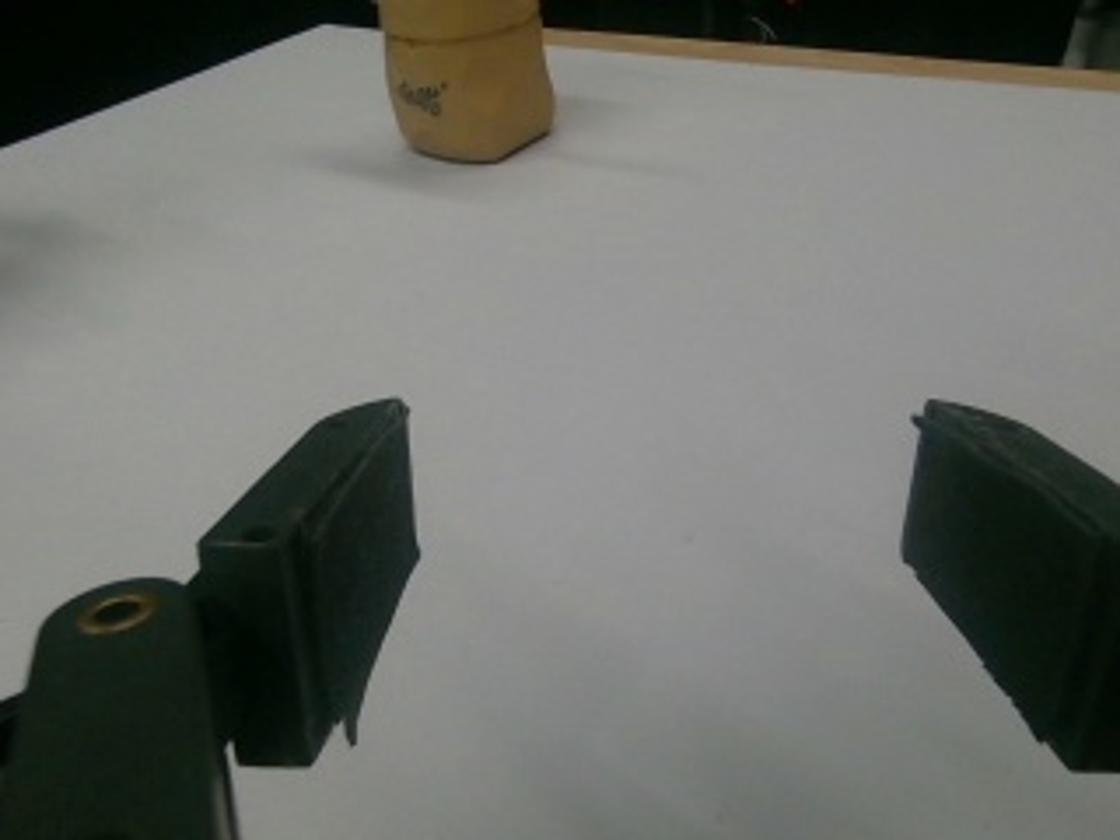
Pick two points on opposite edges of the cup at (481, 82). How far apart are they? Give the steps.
True span ≈ 7.8 cm
Opposite edges: (390, 82), (551, 82)
Apparent span = 551 − 390 = 161 px
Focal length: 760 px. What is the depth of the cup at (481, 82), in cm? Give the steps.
Depth = focal length × true span ÷ apparent span = 760 × 7.8 ÷ 161 = 36.8 cm
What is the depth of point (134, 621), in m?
0.063
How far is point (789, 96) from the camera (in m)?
0.396
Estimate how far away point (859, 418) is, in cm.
20.9
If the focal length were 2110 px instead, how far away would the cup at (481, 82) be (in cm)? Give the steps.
Depth = focal length × true span ÷ apparent span = 2110 × 7.8 ÷ 161 = 102.2 cm
